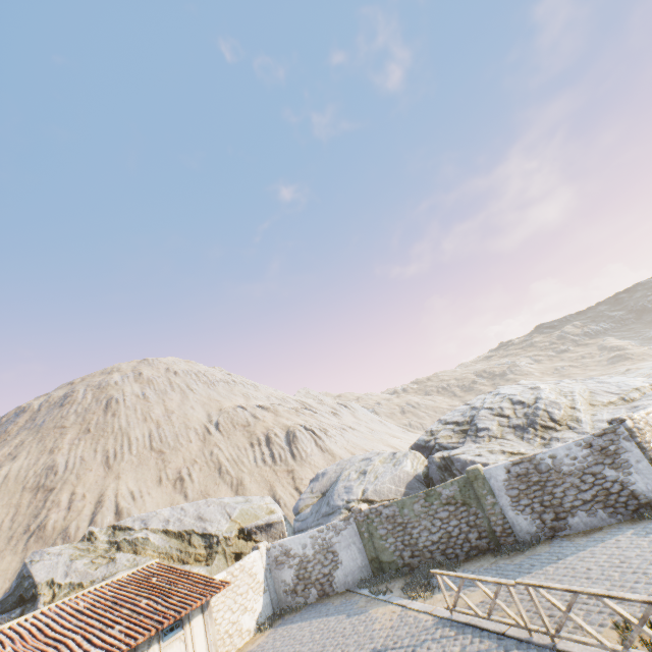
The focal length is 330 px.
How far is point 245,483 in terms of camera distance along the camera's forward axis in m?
40.8

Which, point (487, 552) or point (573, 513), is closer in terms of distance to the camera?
point (573, 513)

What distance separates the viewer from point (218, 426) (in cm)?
5625

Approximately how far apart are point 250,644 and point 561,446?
15.8 metres

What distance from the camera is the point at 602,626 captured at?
7.46m

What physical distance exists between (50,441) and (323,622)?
5788cm

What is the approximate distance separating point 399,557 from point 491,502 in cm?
519

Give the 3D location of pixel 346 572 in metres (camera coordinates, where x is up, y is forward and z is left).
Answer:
(-12.37, 16.39, -1.05)

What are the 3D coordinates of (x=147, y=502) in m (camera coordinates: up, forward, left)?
(-20.70, 38.19, 20.94)

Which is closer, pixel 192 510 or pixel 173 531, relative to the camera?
pixel 173 531

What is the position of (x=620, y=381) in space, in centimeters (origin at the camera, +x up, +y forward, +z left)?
(-416, 2442, -2209)

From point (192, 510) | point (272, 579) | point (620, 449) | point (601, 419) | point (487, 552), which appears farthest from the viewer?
point (192, 510)

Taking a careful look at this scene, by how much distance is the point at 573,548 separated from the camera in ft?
37.6

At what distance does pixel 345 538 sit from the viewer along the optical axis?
1686 cm

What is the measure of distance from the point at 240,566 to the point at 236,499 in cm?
749

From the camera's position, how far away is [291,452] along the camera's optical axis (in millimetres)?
46188

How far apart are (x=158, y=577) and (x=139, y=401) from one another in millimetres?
58667

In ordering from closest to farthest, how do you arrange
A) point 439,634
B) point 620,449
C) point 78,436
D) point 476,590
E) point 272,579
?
point 439,634
point 476,590
point 620,449
point 272,579
point 78,436

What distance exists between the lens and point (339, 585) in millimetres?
16281

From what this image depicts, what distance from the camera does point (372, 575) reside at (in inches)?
629

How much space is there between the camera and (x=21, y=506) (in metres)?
39.0

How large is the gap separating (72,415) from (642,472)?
74890 millimetres

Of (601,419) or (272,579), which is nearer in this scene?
(272,579)
